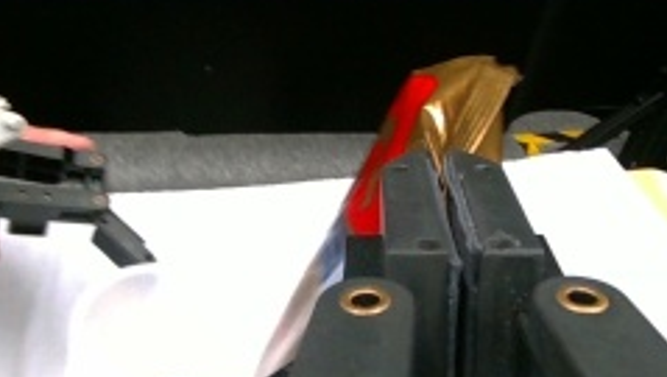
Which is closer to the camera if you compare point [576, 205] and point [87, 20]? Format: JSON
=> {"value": "point [576, 205]"}
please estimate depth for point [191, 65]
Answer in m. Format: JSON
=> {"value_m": 1.174}
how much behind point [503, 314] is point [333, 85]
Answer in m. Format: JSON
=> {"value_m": 1.181}
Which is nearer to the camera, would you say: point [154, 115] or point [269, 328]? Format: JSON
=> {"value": "point [269, 328]"}
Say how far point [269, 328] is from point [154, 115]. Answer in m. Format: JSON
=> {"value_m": 0.968}
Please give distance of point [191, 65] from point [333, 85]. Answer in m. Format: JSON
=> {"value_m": 0.284}
